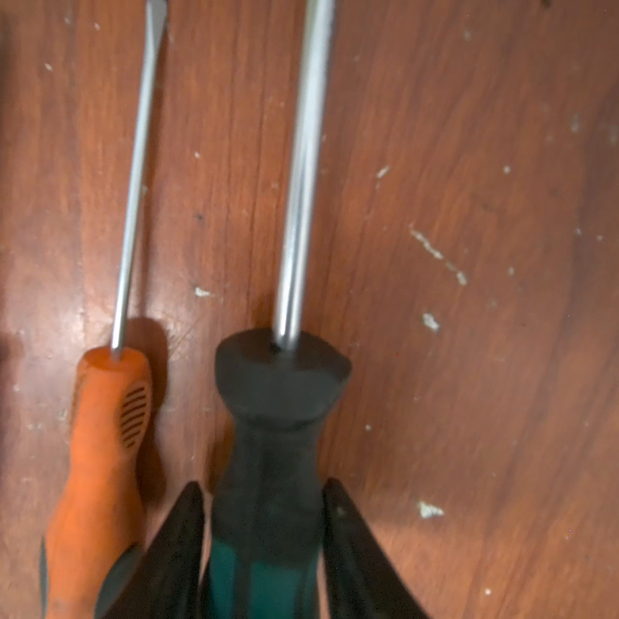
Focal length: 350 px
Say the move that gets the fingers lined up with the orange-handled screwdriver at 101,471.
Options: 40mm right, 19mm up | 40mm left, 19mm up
40mm left, 19mm up
